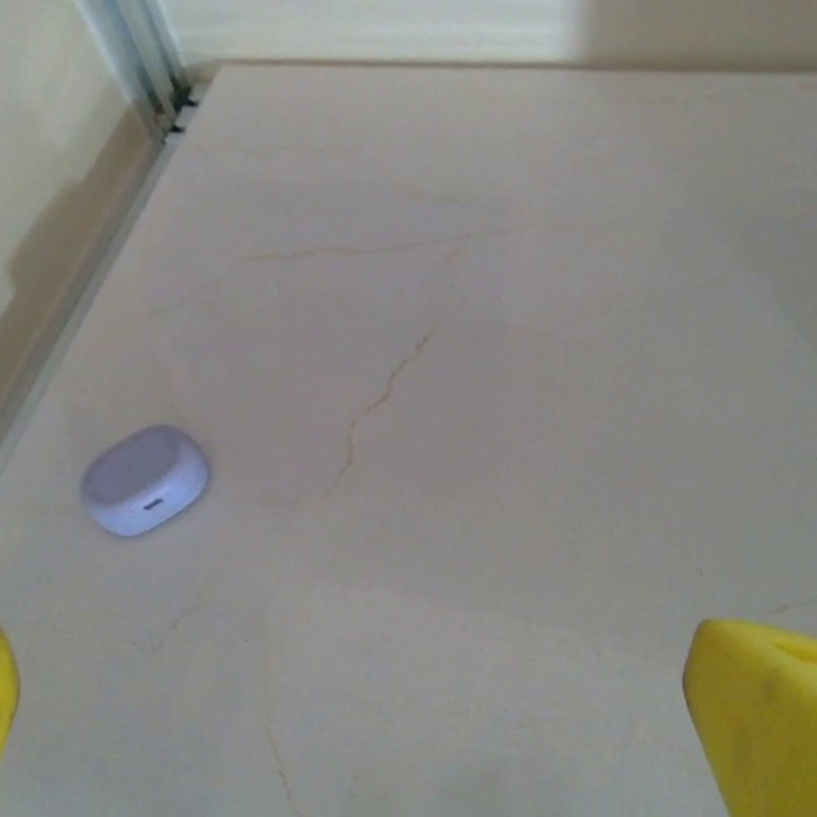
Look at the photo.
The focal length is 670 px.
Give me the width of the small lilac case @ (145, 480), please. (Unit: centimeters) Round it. 6 cm
